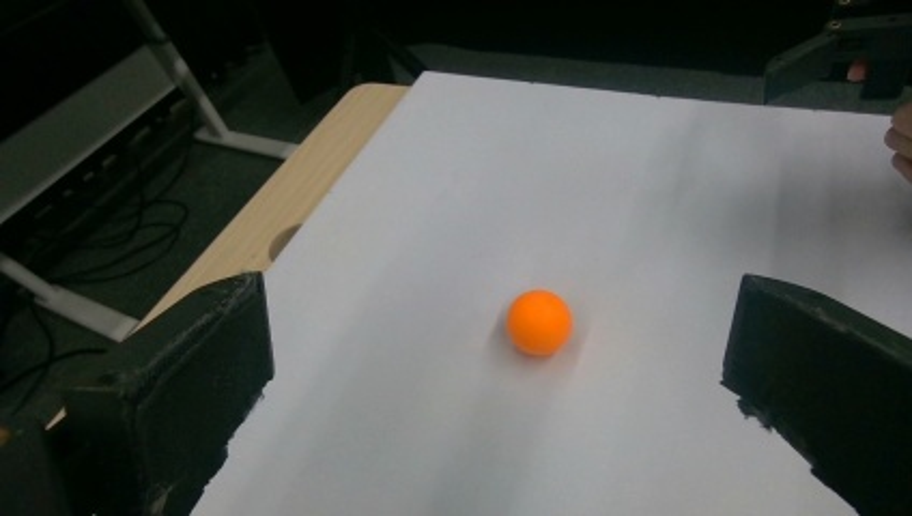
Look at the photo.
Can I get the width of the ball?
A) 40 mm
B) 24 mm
A
